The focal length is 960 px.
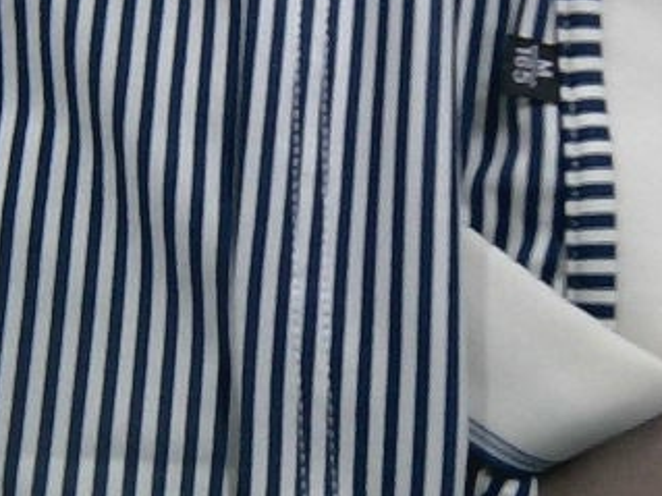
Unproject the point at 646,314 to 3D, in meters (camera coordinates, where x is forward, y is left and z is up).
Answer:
(0.210, -0.068, -0.014)

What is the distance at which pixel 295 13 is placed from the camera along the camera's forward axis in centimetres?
21.1

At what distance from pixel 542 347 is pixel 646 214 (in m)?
0.039

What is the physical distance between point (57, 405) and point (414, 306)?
0.080 m

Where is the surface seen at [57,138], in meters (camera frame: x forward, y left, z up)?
(0.215, 0.062, 0.025)

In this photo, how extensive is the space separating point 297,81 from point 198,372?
67 mm

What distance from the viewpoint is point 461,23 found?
221 mm

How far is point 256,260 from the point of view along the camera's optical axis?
0.668ft

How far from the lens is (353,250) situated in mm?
204

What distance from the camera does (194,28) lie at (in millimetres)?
216

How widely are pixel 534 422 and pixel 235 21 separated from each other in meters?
0.109

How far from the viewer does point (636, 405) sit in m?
0.203

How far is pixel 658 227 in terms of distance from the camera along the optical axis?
214 millimetres

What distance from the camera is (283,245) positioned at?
0.204 meters

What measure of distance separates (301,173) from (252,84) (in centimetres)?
2.2

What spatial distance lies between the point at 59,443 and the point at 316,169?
8.1 cm

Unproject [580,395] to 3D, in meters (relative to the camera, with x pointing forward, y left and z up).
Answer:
(0.203, -0.052, -0.031)

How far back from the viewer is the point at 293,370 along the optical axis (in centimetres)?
20.1
